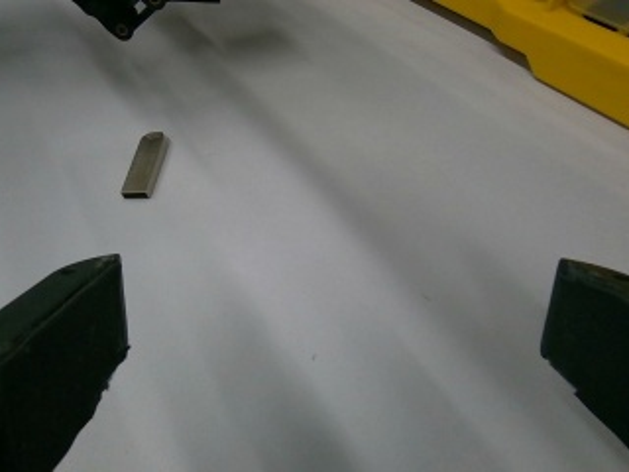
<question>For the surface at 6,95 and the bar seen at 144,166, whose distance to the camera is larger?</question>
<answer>It would be the surface at 6,95.</answer>
